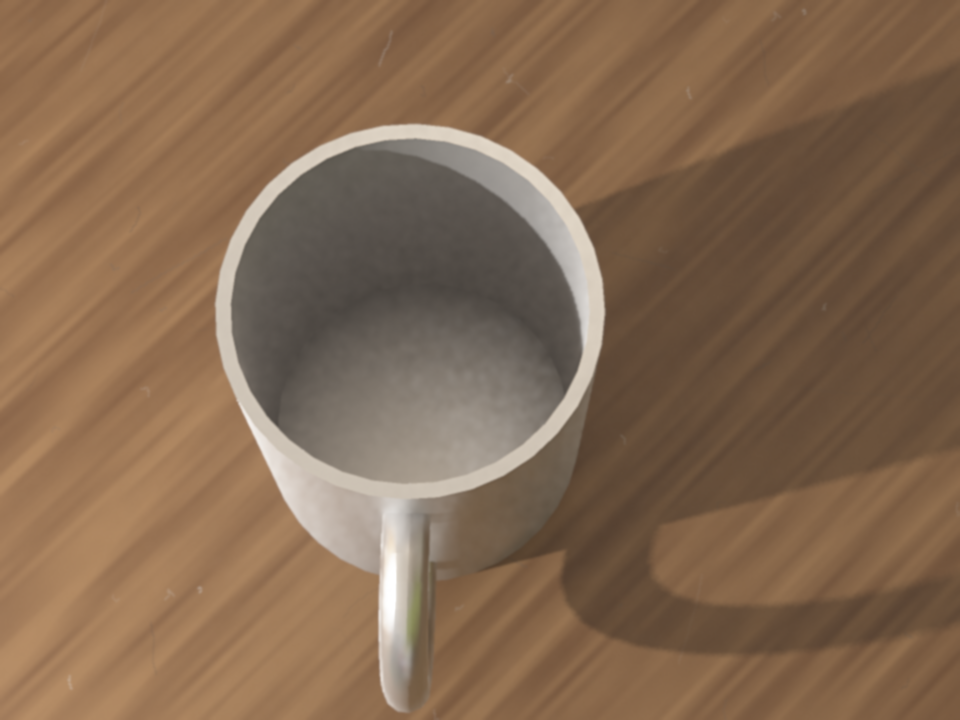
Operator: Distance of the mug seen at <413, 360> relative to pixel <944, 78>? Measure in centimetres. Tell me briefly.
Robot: I get 15.7 cm.
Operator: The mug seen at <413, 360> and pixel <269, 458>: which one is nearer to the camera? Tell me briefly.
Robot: Should be pixel <269, 458>.
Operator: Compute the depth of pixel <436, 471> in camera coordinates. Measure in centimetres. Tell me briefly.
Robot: Its depth is about 52.9 cm.
